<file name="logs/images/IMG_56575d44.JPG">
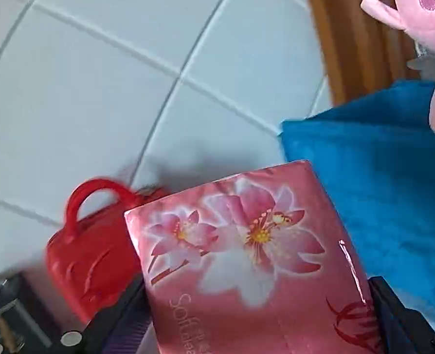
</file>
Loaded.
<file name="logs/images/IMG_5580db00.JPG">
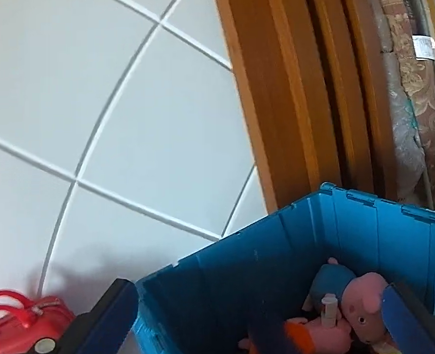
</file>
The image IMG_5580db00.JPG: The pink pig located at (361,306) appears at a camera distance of 401 millimetres.
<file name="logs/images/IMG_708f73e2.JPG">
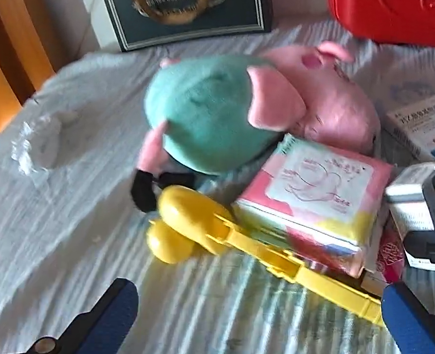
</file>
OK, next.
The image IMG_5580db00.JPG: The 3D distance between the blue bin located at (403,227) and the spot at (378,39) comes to 694 millimetres.
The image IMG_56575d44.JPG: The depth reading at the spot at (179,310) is 93 millimetres.
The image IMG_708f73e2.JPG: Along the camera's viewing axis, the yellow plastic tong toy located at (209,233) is 175 millimetres out.
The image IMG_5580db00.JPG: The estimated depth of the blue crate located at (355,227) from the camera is 479 millimetres.
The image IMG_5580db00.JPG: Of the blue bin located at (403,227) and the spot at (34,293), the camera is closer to the blue bin located at (403,227).
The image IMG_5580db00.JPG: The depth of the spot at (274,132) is 709 millimetres.
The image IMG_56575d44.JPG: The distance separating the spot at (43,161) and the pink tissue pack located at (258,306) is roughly 634 millimetres.
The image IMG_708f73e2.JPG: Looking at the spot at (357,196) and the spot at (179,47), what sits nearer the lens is the spot at (357,196).
